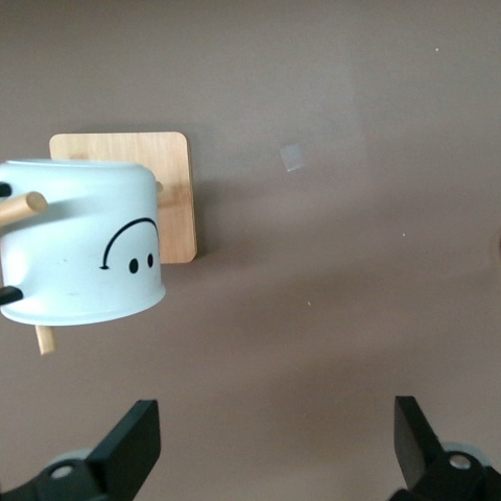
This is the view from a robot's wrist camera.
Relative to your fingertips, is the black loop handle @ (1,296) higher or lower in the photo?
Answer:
The black loop handle @ (1,296) is higher in the photo.
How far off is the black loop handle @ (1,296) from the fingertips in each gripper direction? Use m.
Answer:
I'd say 0.139 m to the left, 0.039 m up and 0.036 m forward.
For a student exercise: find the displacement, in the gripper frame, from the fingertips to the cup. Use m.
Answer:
Move the gripper 0.102 m to the left, 0.056 m up and 0.042 m forward.
